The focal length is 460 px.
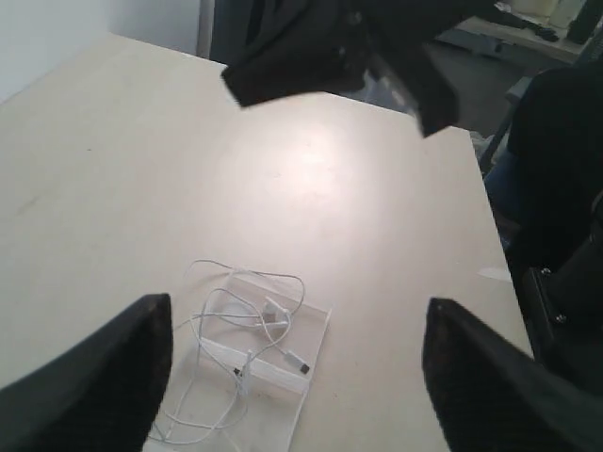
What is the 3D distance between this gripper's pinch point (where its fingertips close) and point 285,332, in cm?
33.5

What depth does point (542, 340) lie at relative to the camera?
0.51 m

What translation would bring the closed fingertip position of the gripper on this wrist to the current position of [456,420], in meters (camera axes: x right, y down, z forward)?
(0.033, 0.015, -0.017)

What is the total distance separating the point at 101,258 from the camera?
1.535ft

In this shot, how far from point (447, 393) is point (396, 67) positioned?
0.15 m

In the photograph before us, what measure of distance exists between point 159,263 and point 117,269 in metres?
0.04

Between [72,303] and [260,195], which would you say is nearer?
[72,303]

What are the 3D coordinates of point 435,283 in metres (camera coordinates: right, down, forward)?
(0.158, 0.092, 0.542)

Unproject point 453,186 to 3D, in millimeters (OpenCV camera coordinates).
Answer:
(236, -28, 713)

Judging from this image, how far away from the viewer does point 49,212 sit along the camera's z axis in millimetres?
500

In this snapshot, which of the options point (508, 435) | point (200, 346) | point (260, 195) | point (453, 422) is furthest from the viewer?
point (260, 195)

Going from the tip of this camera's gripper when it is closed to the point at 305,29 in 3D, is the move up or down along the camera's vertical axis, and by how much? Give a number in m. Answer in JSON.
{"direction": "up", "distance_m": 0.111}

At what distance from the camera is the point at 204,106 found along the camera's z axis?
740 millimetres

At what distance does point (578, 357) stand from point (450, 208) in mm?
244

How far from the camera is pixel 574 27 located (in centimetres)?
159.5

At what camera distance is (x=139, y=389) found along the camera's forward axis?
3.87 inches

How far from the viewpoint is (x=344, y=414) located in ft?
1.30

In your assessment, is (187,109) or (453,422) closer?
(453,422)

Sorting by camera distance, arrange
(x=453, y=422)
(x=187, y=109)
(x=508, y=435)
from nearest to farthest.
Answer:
1. (x=508, y=435)
2. (x=453, y=422)
3. (x=187, y=109)

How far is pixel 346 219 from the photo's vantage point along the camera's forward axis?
0.60 m

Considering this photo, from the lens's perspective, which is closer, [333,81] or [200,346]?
[333,81]

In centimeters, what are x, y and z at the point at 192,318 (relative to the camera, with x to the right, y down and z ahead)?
(-10.0, 10.7, 43.6)

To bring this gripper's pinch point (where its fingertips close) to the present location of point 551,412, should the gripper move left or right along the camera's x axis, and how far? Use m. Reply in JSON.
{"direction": "right", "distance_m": 0.035}

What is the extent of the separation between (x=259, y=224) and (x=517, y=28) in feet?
4.81

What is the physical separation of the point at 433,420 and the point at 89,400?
15.72 inches

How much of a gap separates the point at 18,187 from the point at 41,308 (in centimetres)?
17.3

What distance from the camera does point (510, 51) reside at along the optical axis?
160.8 centimetres
